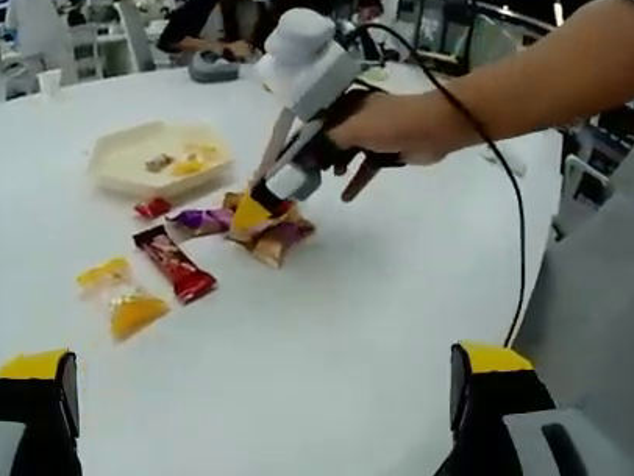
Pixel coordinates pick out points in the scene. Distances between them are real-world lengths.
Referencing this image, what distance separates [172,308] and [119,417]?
132mm

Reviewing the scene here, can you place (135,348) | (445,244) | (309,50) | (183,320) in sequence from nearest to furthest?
(309,50) < (135,348) < (183,320) < (445,244)

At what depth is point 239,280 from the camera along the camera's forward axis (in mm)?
359

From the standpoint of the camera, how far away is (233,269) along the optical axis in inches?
14.60

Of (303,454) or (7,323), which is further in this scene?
(7,323)

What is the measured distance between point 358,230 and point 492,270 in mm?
195

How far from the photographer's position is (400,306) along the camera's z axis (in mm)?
345

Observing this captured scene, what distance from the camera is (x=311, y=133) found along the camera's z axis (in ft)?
0.93

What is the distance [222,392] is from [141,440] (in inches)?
3.21

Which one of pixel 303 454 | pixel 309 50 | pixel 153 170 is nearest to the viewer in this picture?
pixel 303 454

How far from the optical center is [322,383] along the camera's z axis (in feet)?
0.88

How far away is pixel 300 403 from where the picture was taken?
0.824ft

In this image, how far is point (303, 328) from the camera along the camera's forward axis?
12.41 inches

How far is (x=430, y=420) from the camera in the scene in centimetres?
24.1

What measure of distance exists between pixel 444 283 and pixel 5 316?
0.52 metres

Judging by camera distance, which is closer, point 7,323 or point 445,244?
point 7,323

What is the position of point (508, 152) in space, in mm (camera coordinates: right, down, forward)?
(514, -202, 749)

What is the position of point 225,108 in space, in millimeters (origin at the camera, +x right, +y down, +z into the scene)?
(-257, -371, 874)

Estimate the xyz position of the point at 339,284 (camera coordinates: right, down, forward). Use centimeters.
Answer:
(2.6, 5.2, 36.6)

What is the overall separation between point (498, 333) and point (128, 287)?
411 millimetres

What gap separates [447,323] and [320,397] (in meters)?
0.15

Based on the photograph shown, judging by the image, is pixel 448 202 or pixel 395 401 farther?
pixel 448 202

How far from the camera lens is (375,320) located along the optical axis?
12.91 inches
